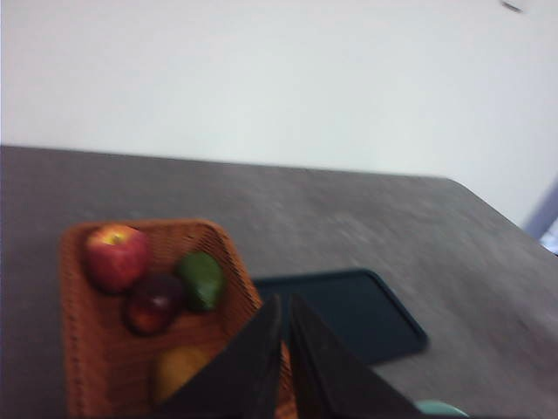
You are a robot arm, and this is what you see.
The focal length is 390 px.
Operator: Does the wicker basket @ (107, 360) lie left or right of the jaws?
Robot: It's left for the wicker basket @ (107, 360).
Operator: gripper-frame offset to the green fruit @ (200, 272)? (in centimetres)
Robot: The TCP reaches the green fruit @ (200, 272) after a tool-frame translation of 10 cm to the left, 16 cm down and 30 cm forward.
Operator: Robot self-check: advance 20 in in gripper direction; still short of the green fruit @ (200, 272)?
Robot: nope
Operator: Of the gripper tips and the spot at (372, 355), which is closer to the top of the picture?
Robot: The gripper tips are nearer the top of the picture than the spot at (372, 355).
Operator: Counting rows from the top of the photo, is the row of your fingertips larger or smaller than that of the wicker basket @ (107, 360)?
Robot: The row number is smaller for the fingertips.
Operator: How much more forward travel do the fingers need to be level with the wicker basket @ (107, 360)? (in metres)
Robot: It's 0.21 m.
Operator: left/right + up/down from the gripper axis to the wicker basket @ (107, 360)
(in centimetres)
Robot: Go 18 cm to the left and 21 cm down.
